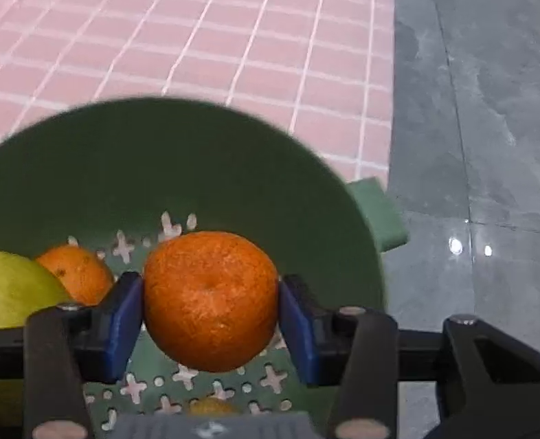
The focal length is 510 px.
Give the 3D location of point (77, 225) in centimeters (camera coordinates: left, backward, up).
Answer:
(9.9, -25.4, -0.4)

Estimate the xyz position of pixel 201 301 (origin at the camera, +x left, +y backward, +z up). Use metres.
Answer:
(0.018, -0.138, -0.022)

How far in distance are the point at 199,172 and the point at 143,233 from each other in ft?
0.169

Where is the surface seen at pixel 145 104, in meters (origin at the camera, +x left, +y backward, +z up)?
(0.057, -0.227, 0.053)

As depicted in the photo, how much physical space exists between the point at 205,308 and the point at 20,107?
0.269 metres

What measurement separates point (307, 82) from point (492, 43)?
3.001ft

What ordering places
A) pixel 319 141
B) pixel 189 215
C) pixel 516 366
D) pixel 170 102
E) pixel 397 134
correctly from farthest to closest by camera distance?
pixel 397 134 → pixel 319 141 → pixel 189 215 → pixel 170 102 → pixel 516 366

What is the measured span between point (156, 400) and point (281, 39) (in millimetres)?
279

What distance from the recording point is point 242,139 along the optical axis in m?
0.230

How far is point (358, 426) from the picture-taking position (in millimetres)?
62

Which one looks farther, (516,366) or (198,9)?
(198,9)

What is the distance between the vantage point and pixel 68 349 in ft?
0.266

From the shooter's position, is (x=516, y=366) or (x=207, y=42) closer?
(x=516, y=366)

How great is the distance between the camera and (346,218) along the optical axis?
0.667 ft

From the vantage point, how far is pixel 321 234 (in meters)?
0.216

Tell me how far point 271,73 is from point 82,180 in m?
0.174

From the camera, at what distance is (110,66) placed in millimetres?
356

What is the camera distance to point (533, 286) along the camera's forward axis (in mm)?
735

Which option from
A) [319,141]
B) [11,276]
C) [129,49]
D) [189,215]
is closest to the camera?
[11,276]

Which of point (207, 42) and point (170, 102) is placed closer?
point (170, 102)

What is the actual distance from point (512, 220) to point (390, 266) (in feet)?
0.796

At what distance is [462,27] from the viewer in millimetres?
1095

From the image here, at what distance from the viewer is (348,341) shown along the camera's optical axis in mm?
103
